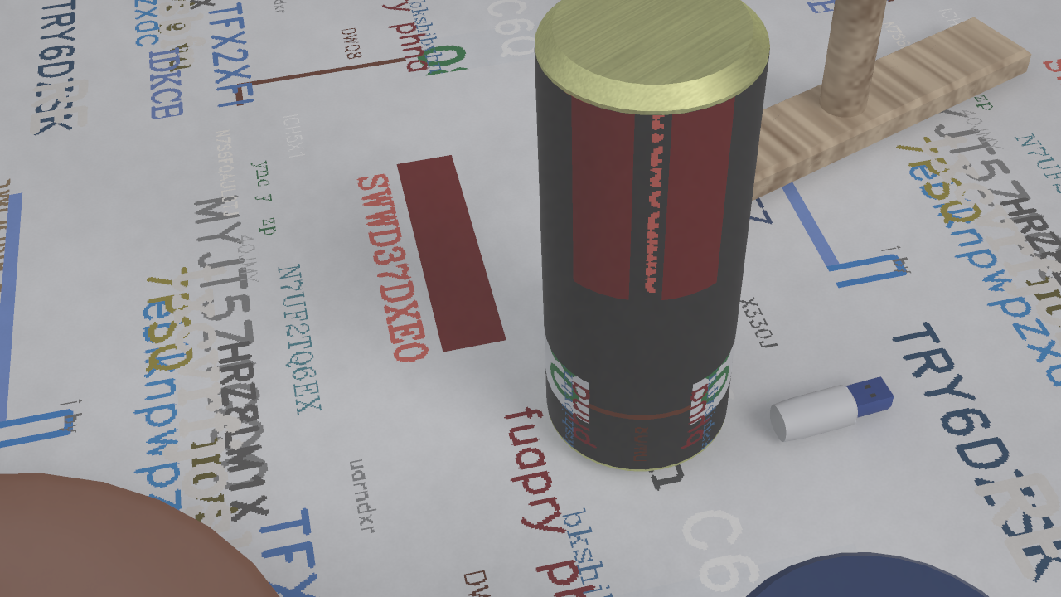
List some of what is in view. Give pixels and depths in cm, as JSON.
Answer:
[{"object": "plug", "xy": [829, 409], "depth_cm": 37.1}]

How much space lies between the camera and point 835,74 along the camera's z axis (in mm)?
451

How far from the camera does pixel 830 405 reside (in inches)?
14.62

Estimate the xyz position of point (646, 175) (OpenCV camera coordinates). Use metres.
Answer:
(0.026, -0.027, 0.288)

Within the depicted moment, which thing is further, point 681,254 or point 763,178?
point 763,178

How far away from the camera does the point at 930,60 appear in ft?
1.59

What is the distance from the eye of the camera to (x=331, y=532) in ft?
1.18

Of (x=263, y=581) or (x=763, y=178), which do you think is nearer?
(x=263, y=581)

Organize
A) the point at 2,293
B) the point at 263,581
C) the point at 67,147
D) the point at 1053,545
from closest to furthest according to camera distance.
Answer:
the point at 263,581, the point at 1053,545, the point at 2,293, the point at 67,147

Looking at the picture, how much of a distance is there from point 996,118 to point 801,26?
89 millimetres

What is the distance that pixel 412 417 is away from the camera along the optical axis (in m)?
0.39

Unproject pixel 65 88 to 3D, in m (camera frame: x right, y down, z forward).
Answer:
(-0.182, -0.082, 0.509)

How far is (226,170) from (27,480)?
0.515ft

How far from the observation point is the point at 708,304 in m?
0.32

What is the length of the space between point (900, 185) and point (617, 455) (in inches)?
6.39

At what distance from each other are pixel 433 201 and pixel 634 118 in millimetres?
186

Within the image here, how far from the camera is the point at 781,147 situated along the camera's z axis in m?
0.45

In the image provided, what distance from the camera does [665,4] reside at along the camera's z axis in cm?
29.7
